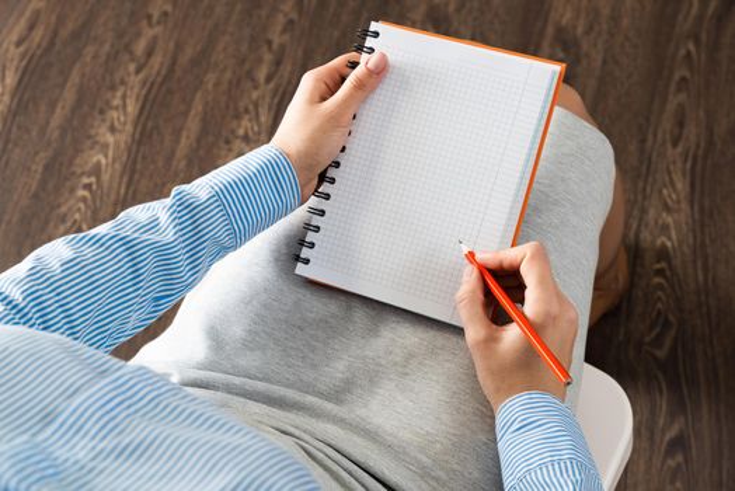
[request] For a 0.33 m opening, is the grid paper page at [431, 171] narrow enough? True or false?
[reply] true
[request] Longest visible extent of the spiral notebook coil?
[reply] 0.197 m
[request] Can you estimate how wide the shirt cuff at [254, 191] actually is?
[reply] 0.063 m
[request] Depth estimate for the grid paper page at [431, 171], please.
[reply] 0.999 m
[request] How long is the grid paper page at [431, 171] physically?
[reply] 0.221 m
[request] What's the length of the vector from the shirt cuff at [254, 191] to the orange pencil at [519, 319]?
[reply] 0.230 m
